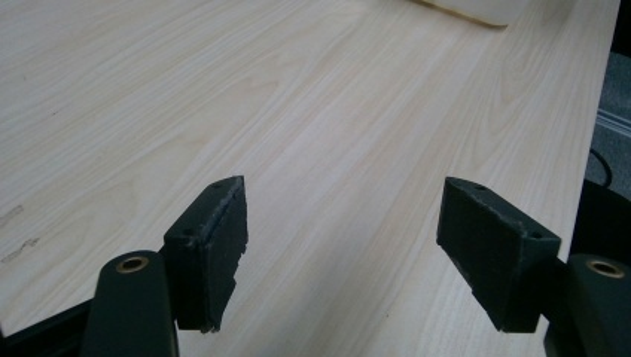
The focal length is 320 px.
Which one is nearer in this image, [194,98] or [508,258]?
[508,258]

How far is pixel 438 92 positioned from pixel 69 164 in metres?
0.282

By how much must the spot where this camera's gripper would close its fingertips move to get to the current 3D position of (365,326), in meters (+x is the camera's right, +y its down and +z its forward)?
(0.017, 0.070, 0.056)

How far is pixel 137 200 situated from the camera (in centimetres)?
20.3

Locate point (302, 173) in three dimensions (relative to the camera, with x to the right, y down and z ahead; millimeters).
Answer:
(-9, -4, 220)

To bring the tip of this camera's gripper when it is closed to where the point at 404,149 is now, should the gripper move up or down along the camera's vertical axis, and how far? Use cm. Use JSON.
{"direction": "up", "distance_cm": 2.9}

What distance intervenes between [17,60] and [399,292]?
13.67 inches

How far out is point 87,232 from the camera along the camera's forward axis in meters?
0.189

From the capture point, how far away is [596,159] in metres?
1.113

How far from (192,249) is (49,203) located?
0.622 ft

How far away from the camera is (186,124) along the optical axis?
239mm

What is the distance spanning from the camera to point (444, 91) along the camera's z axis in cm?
27.5

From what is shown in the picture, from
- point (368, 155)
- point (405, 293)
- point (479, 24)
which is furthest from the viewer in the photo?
point (479, 24)

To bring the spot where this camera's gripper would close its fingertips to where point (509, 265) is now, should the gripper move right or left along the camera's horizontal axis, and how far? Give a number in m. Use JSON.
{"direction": "right", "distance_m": 0.035}

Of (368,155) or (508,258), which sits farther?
(368,155)

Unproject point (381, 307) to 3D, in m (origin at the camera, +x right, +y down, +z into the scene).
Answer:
(0.036, 0.070, 0.175)

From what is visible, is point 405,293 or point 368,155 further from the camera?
point 368,155

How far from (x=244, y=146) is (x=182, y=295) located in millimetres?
168

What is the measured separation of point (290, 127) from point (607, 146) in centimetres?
140.0

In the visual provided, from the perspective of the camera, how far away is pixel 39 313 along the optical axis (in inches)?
6.45

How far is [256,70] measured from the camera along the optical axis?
27.6cm

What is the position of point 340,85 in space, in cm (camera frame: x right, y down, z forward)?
(2.0, -7.8, 27.1)

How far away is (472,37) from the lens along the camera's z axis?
32.2cm

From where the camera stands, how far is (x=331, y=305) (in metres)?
0.174

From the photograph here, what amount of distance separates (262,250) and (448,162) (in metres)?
0.144

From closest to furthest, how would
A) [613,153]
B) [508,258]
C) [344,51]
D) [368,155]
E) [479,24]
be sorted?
[508,258], [368,155], [344,51], [479,24], [613,153]

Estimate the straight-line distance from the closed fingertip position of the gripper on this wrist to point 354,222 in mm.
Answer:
92
